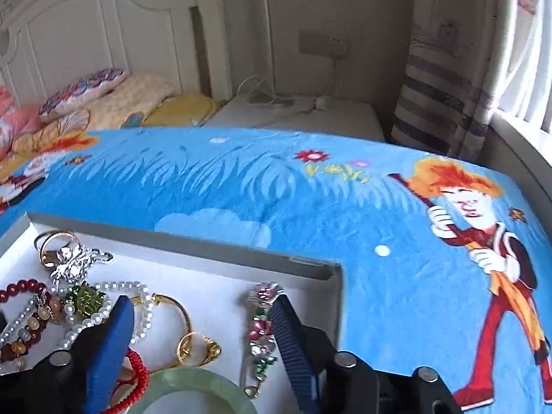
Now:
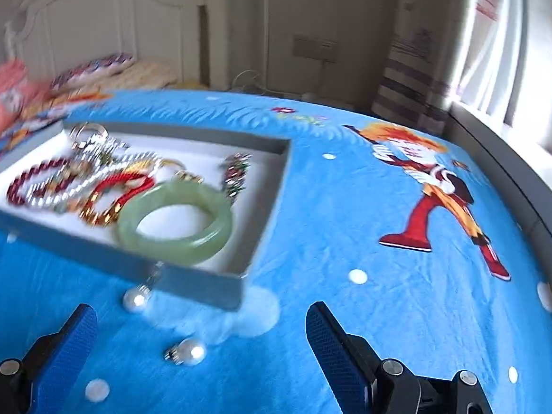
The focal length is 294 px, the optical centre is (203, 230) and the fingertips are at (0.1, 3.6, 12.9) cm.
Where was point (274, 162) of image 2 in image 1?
[315, 290]
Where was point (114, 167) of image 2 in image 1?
[93, 321]
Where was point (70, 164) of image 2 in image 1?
[40, 297]
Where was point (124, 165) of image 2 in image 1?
[106, 314]
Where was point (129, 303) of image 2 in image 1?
out of view
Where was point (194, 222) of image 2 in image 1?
out of view
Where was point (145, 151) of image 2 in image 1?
[133, 274]
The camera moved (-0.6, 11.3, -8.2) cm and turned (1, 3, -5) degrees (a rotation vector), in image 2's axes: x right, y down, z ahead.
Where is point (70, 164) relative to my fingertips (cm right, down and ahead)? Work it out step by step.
Same point in image 1: (40, 297)
Lens distortion: too large to triangulate
Estimated depth ≈ 27.1 cm
Right of the camera ≈ -13.5 cm
Down from the camera ≈ -6.8 cm
From the fingertips = (right, down, depth) − fingertips = (-13.5, -6.8, 27.1) − (0.1, 3.6, 12.9) = (-13.6, -10.4, 14.2) cm
Between the fingers? no
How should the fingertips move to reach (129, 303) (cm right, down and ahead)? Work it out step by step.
Same point in image 1: out of view, so can't triangulate
Estimated depth ≈ 15.6 cm
Right of the camera ≈ -4.1 cm
Down from the camera ≈ 4.0 cm
From the fingertips = (right, down, depth) − fingertips = (-4.1, 4.0, 15.6) − (0.1, 3.6, 12.9) = (-4.2, 0.4, 2.7) cm
Between the fingers? no
